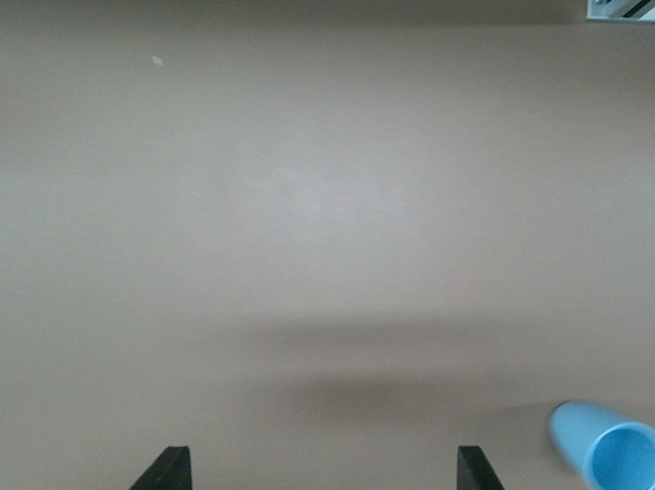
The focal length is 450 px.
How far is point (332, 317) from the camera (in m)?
0.517
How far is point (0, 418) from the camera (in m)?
0.512
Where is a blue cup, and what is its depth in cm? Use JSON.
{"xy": [615, 452], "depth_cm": 48.5}
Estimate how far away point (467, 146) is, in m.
0.505
